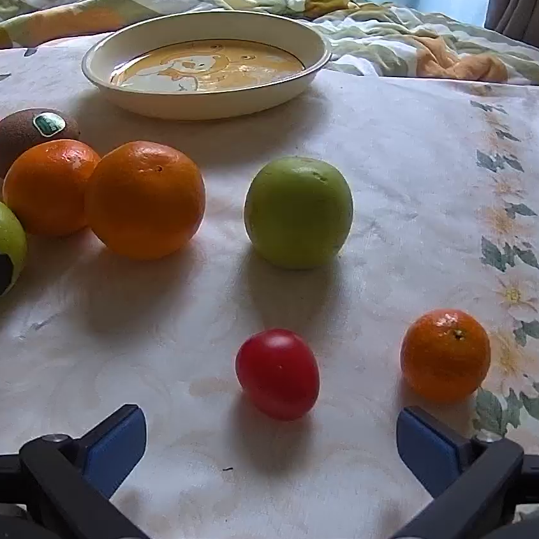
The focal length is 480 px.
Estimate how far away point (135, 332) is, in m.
0.200
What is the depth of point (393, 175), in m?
0.277
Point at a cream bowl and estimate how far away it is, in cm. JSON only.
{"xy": [252, 27], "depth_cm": 39.0}
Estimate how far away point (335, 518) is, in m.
0.151
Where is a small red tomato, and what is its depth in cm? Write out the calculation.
Position in the image: (277, 369)
Edges: (259, 333), (300, 416)
Span in the image = √((300 - 259)² + (416 - 333)²) = 93 px
Actual span ≈ 3.4 cm
Distance = focal length · actual span / span in the image = 480 · 3.4 / 93 = 17.5 cm
